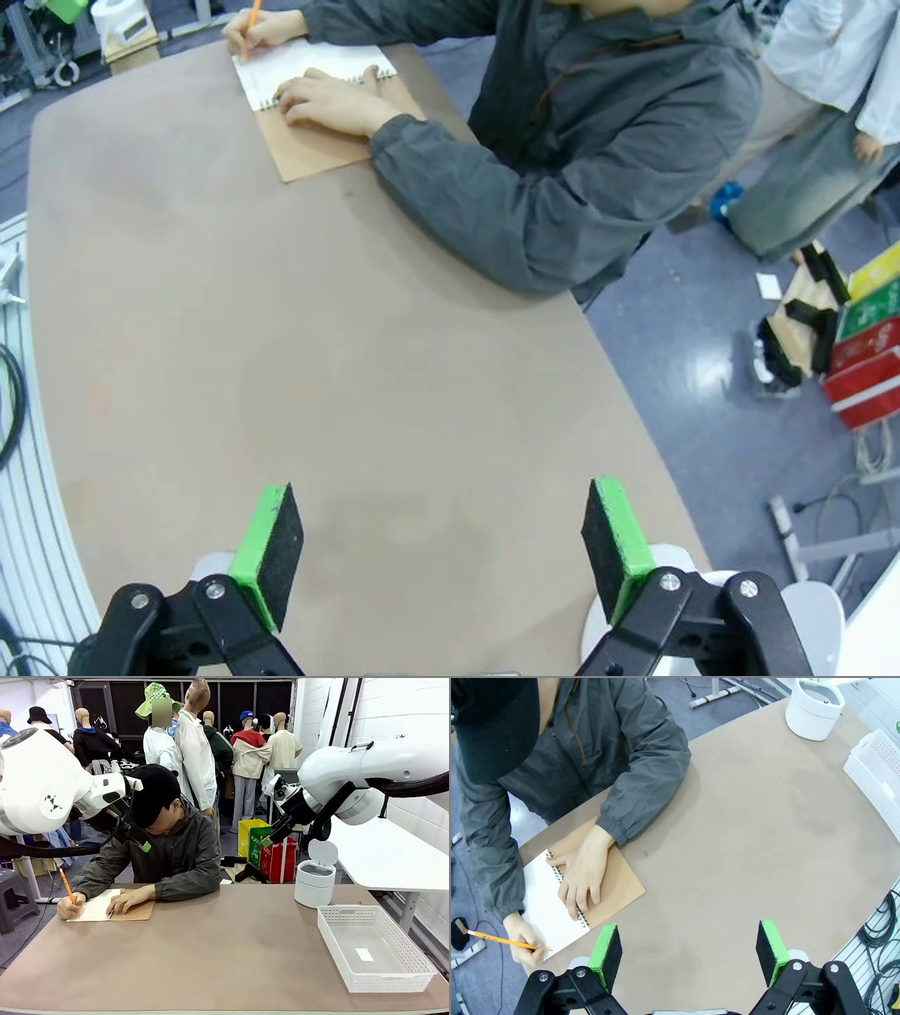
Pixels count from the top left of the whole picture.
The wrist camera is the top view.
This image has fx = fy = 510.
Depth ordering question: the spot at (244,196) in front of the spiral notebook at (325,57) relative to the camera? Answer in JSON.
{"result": true}
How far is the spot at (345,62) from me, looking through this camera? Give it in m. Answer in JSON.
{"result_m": 0.645}
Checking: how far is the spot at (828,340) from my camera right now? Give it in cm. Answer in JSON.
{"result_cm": 170.8}
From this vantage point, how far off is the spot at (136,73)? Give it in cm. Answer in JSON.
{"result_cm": 58.3}
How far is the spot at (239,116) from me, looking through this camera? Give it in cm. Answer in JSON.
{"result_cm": 58.1}
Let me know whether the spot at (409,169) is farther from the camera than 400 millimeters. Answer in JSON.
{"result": true}
